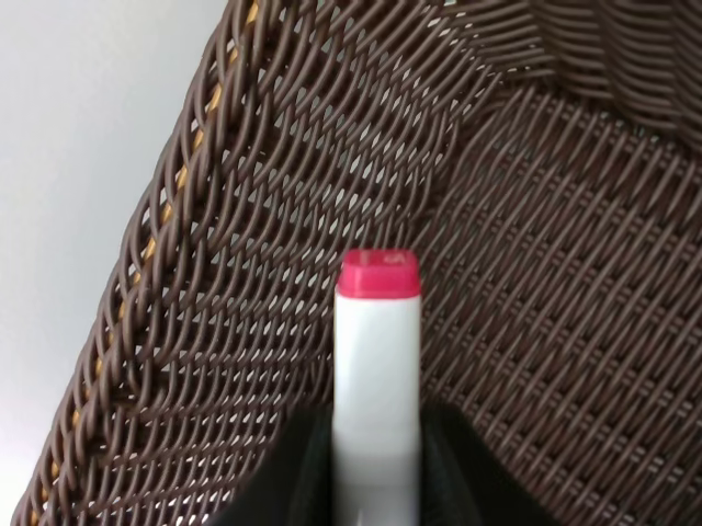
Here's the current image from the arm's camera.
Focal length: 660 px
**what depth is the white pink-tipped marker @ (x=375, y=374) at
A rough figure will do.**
11 cm

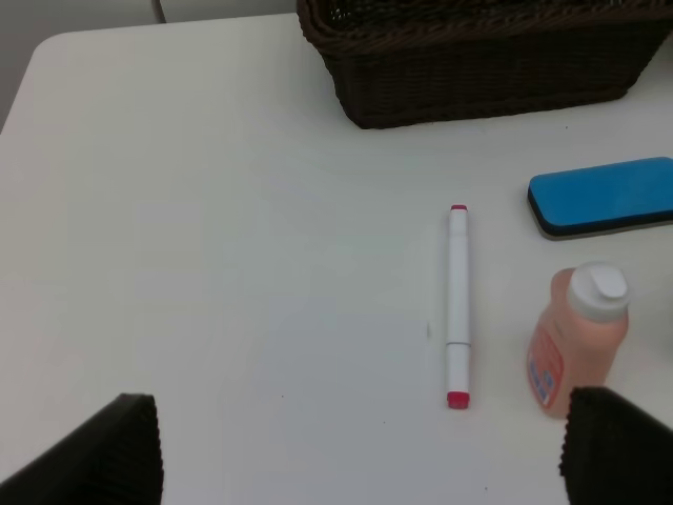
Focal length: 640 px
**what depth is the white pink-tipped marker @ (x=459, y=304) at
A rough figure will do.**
41 cm

